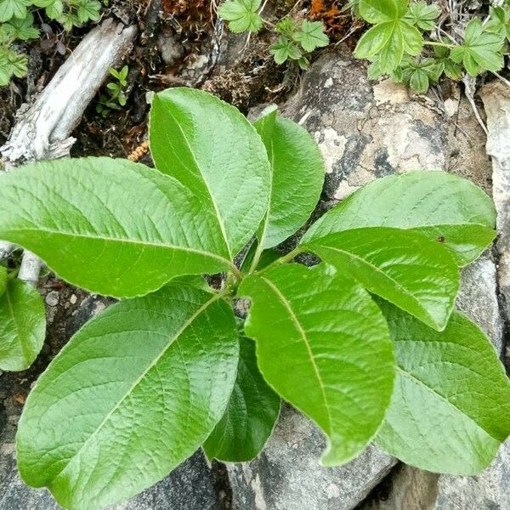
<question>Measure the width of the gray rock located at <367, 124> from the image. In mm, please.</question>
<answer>Looks like 66 mm.</answer>
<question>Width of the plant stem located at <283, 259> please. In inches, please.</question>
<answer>Around 0.1 in, I'd say.</answer>
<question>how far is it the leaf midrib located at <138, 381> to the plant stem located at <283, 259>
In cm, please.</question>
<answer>I get 6.8 cm.</answer>
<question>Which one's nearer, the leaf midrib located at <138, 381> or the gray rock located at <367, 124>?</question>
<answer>The leaf midrib sits closer.</answer>
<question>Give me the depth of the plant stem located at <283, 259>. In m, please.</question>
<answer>Estimated at 0.320 m.</answer>
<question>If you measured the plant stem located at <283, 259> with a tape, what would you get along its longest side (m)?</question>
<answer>0.018 m.</answer>
